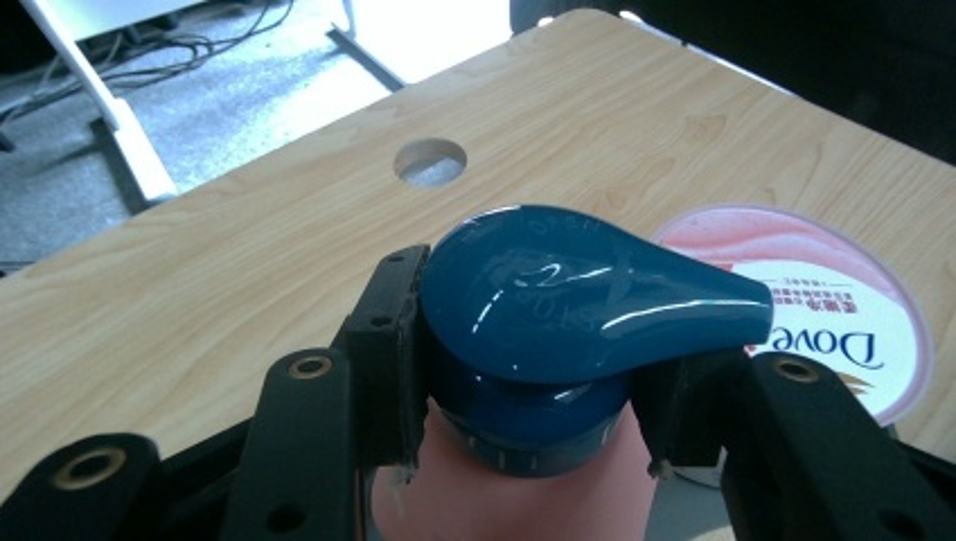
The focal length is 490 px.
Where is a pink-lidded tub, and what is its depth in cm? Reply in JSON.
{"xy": [848, 318], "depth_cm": 16.5}
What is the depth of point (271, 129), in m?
1.324
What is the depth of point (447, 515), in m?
0.100
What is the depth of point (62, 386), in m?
0.237
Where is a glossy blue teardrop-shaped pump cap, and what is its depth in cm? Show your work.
Position in the image: (562, 303)
Edge pixels: (423, 280), (770, 324)
Size in the image = sqrt((770 - 423)^2 + (324 - 280)^2) = 350 px
Actual size: about 5.6 cm
Depth = focal length * actual size / size in the image = 490 * 5.6 / 350 = 7.8 cm
